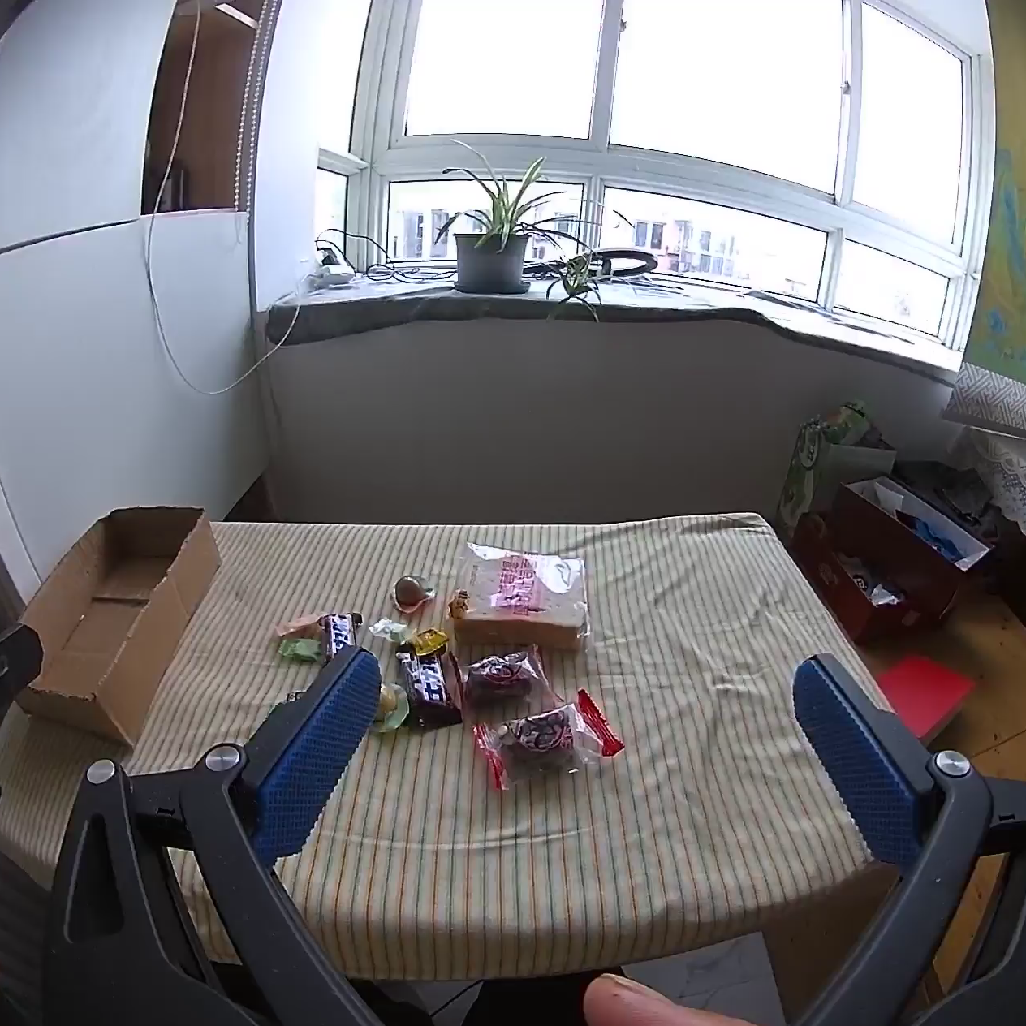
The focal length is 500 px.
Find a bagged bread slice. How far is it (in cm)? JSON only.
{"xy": [515, 597], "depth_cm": 38.6}
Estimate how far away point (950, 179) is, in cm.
127.6
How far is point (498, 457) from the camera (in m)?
0.920
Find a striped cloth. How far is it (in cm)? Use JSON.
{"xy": [424, 872], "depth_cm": 21.9}
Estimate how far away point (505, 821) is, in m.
0.257
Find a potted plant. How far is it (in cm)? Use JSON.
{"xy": [492, 256], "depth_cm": 80.6}
